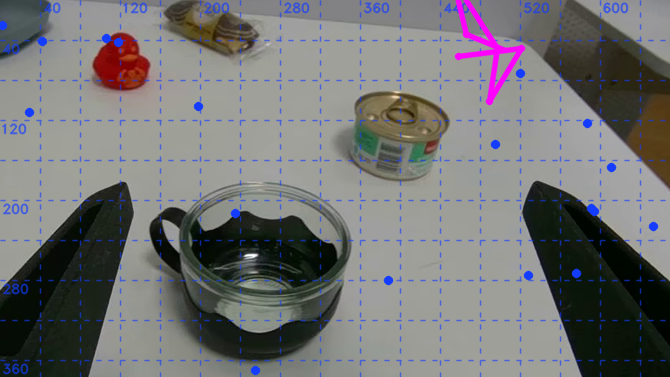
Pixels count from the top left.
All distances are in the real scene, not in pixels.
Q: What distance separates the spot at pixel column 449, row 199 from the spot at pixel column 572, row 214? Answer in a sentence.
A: The distance separating the spot at pixel column 449, row 199 and the spot at pixel column 572, row 214 is roughly 25.2 cm.
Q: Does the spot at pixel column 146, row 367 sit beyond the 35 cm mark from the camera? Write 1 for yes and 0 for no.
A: 0
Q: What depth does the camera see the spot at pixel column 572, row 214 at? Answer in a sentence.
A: The depth of the spot at pixel column 572, row 214 is 10.8 cm.
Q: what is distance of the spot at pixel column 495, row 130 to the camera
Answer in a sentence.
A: The spot at pixel column 495, row 130 lies at roughly 45.3 cm from the camera.
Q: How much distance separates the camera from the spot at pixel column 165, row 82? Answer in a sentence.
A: Relative to the camera, the spot at pixel column 165, row 82 sits at a depth of 44.7 cm.
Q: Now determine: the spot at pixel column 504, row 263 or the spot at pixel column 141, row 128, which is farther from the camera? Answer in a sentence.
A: Of the spot at pixel column 504, row 263 and the spot at pixel column 141, row 128, the more distant from the viewpoint is the spot at pixel column 141, row 128.
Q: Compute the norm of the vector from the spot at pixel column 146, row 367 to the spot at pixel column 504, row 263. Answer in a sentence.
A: The direct distance between the spot at pixel column 146, row 367 and the spot at pixel column 504, row 263 works out to 20.8 cm.
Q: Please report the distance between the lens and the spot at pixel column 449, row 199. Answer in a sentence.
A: The spot at pixel column 449, row 199 lies at roughly 35.9 cm from the camera.
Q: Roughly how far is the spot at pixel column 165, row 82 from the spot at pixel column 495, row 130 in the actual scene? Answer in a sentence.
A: The Euclidean distance from the spot at pixel column 165, row 82 to the spot at pixel column 495, row 130 measures 28.6 cm.
